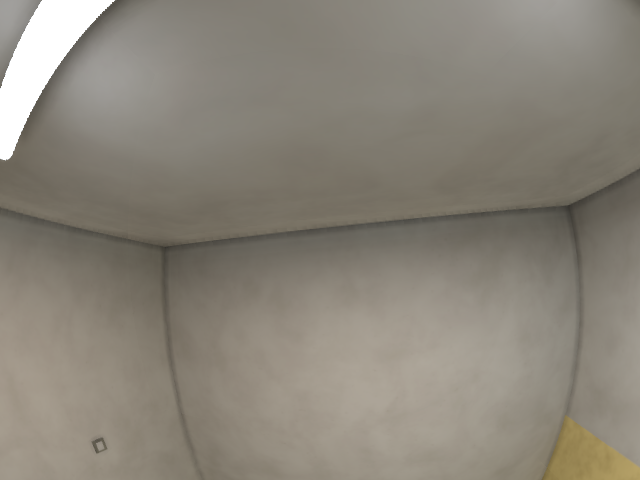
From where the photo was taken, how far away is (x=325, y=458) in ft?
3.430

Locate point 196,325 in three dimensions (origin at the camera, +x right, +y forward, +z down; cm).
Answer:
(-78.6, 135.5, 54.4)

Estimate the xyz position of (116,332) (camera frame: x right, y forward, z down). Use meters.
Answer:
(-1.171, 0.992, 0.532)

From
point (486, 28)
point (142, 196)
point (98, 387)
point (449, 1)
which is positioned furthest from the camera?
point (98, 387)

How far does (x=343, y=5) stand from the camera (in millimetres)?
181

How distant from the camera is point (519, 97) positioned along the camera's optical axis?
0.287m

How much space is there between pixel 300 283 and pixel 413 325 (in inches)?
24.19

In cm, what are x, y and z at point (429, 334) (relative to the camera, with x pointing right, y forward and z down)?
(54.2, 106.6, 46.8)

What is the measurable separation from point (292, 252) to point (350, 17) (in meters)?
1.151

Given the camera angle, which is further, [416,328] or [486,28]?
[416,328]

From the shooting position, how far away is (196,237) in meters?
1.298

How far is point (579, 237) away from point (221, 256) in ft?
7.224

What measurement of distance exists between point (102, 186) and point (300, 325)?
1076mm

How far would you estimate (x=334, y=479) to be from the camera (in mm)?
1001

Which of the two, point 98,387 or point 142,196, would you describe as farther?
point 98,387

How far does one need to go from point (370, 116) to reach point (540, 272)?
132.5cm

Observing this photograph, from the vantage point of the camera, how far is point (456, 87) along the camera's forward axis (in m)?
0.302

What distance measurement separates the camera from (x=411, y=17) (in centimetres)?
18.9

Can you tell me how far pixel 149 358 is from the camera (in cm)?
118.6

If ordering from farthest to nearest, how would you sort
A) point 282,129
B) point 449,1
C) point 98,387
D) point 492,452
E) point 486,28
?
point 492,452
point 98,387
point 282,129
point 486,28
point 449,1

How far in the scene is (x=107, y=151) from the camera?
0.369 m

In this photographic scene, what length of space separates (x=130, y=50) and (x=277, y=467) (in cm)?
194.9

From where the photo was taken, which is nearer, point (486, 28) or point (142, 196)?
point (486, 28)
